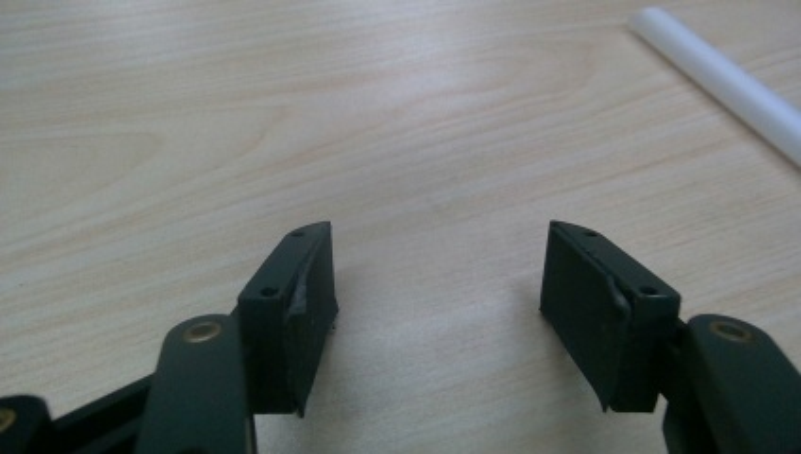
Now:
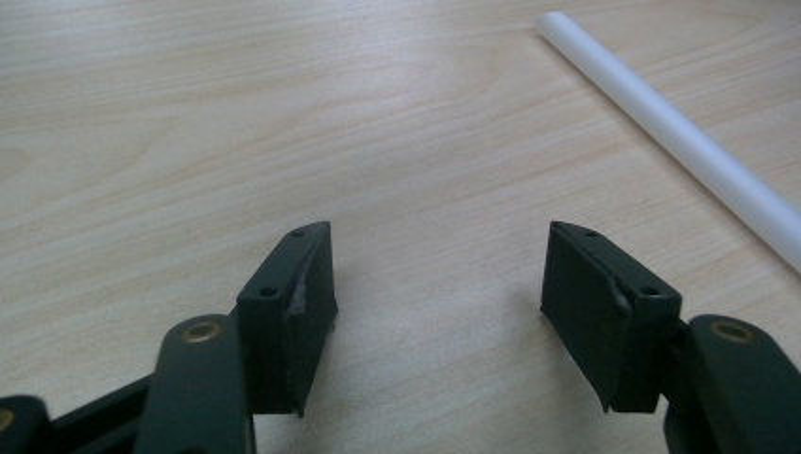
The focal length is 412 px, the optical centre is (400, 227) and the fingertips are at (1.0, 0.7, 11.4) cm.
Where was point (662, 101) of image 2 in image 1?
[771, 95]
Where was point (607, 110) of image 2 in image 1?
[709, 106]
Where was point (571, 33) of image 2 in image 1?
[668, 28]
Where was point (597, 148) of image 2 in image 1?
[702, 144]
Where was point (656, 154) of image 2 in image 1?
[765, 151]
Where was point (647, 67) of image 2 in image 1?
[752, 61]
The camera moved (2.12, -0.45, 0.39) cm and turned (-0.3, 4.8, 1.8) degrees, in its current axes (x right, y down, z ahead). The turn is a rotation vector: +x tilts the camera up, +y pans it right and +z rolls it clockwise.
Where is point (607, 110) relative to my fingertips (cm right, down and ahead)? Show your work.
In image 1: (709, 106)
Lens distortion: small
With the camera's turn undone = (709, 106) rotated by (0.3, -4.8, -1.8) degrees = (655, 102)
Disparity in x = 655 - 607 = 48 px
Pixels from centre = 655 - 400 = 255 px
Depth = (focal length × move right - pixels from centre × move ahead) / disparity = (412 × 2.12 - 255 × 0.39) / 48 = (873.44 - 99.45) / 48 = 773.99 / 48 = 16.1 cm
Right of the camera = (x - centre x) × depth / focal length = (607 - 400) × 16.1 / 412 = 8.1 cm
Down from the camera = (y - centre y) × depth / focal length = (110 - 227) × 16.1 / 412 = -4.6 cm
From the fingertips = (right, down, depth) - fingertips = (8.1, -4.6, 16.1) - (1.0, 0.7, 11.4) = (7.1, -5.3, 4.7) cm
If I closed now, would that point be between the fingertips? no
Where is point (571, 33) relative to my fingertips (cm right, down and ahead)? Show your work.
In image 1: (668, 28)
Lens distortion: small
With the camera's turn undone = (668, 28) rotated by (0.3, -4.8, -1.8) degrees = (616, 28)
Disparity in x = 616 - 571 = 45 px
Pixels from centre = 616 - 400 = 216 px
Depth = (focal length × move right - pixels from centre × move ahead) / disparity = (412 × 2.12 - 216 × 0.39) / 45 = (873.44 - 84.24) / 45 = 789.2 / 45 = 17.5 cm
Right of the camera = (x - centre x) × depth / focal length = (571 - 400) × 17.5 / 412 = 7.3 cm
Down from the camera = (y - centre y) × depth / focal length = (33 - 227) × 17.5 / 412 = -8.2 cm
From the fingertips = (right, down, depth) - fingertips = (7.3, -8.2, 17.5) - (1.0, 0.7, 11.4) = (6.3, -8.9, 6.1) cm
If I closed now, would that point be between the fingertips? no
